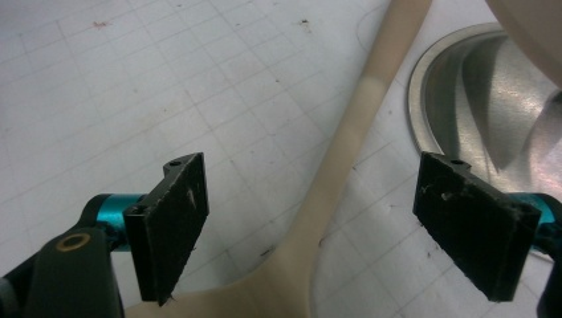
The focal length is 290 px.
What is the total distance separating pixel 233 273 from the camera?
12.0cm

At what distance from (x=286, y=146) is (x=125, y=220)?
0.310 feet

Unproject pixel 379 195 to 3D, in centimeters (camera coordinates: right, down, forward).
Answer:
(4.6, 1.7, 13.4)

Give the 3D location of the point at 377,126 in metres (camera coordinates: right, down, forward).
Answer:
(0.050, -0.017, 0.150)

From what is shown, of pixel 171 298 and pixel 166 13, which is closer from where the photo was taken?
pixel 171 298

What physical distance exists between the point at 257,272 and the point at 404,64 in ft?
0.46

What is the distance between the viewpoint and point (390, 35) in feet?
0.51

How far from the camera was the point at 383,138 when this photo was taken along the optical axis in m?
0.15

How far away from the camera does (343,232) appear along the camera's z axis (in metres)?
0.13

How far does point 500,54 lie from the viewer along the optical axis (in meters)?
0.17

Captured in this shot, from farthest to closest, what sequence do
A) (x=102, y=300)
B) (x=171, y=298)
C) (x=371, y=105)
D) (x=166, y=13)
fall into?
(x=166, y=13) > (x=371, y=105) > (x=171, y=298) > (x=102, y=300)

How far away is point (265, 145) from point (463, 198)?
0.306 ft

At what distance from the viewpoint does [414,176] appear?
5.41 inches

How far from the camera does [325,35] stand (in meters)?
0.18

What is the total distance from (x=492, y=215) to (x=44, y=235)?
17.0 centimetres

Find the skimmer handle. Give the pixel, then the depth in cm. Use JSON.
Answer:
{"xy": [351, 133], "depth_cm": 13.4}

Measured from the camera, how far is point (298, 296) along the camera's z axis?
0.372ft

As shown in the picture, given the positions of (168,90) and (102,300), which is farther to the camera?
(168,90)
